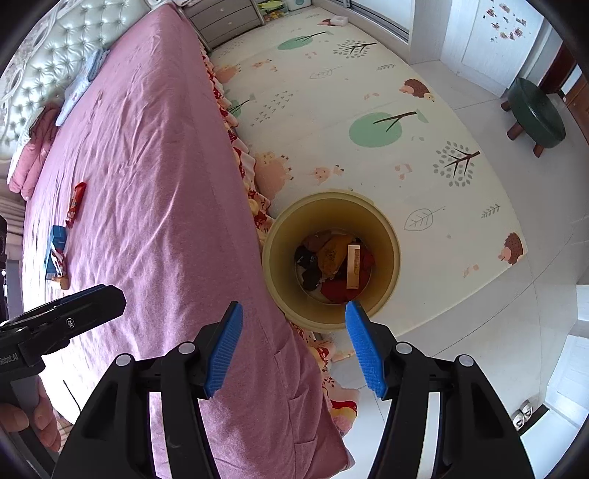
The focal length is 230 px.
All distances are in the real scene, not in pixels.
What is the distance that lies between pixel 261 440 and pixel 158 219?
12.28 inches

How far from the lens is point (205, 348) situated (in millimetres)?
79

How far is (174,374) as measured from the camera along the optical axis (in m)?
0.061

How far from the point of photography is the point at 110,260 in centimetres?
27.8

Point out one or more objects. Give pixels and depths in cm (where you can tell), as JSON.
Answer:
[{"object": "dark green stool", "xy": [535, 114]}, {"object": "blue packet", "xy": [58, 235]}, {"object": "patterned play mat", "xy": [350, 92], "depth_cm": 75.7}, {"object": "pink bed", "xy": [147, 184], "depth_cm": 27.8}, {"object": "red wrapper", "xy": [75, 205]}, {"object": "long box", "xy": [354, 266], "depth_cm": 61.5}]

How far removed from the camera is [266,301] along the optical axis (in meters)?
0.381

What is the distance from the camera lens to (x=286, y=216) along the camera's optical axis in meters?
0.477

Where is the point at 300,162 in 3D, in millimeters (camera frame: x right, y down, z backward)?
(26, -305, -771)

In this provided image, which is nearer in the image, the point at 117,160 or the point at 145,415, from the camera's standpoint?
the point at 145,415

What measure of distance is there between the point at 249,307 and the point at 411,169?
27.42 inches

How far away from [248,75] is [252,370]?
1.230 meters

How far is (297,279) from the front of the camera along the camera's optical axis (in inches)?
27.54

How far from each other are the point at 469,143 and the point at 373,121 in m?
0.407

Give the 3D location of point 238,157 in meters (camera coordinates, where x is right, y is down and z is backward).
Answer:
(-0.148, -0.245, -0.571)

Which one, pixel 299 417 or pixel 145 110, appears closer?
pixel 299 417

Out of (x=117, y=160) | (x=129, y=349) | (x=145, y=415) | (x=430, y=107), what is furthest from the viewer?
(x=430, y=107)

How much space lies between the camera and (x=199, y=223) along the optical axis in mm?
289

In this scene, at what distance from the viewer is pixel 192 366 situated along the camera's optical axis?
0.229 ft
